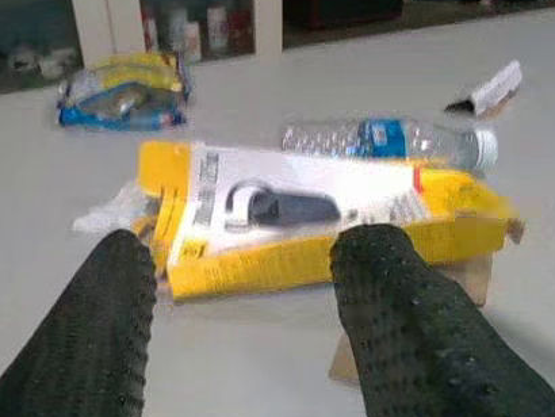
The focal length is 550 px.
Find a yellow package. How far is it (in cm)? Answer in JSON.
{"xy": [251, 221], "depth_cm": 34.0}
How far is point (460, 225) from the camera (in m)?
0.271
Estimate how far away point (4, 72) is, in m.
1.021
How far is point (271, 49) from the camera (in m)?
1.130
